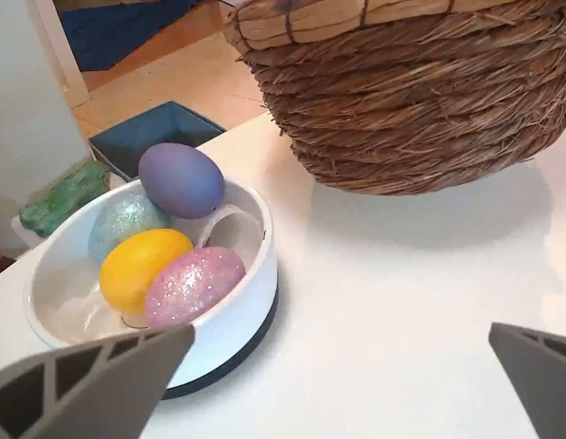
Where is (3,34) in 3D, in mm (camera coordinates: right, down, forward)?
(-743, -481, 1154)

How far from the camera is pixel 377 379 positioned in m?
0.23

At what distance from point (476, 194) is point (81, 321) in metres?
0.27

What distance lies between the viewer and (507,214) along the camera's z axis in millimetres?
298

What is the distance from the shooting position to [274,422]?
0.720 ft

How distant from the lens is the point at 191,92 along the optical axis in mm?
2525

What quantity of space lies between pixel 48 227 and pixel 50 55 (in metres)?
1.76

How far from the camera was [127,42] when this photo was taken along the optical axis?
338.1cm

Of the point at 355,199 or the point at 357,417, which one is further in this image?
the point at 355,199

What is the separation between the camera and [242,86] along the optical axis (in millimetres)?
2459

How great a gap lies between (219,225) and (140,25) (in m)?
3.93

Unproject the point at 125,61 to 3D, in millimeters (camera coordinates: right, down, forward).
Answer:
(-1094, -1080, 3130)

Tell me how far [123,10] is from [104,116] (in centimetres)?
232.2

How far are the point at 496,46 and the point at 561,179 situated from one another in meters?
0.17

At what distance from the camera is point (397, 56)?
201mm

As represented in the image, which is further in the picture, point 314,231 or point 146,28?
point 146,28

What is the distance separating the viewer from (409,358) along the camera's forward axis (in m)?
0.23

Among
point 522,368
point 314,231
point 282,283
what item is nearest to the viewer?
point 522,368

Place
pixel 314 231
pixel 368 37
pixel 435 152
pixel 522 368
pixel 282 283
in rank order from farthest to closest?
pixel 314 231 > pixel 282 283 > pixel 435 152 > pixel 368 37 > pixel 522 368

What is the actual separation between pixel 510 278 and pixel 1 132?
4.491 feet

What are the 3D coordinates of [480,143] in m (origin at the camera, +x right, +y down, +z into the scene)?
(0.104, -0.040, 0.229)

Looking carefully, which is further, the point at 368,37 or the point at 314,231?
the point at 314,231

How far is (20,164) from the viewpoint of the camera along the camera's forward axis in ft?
4.29
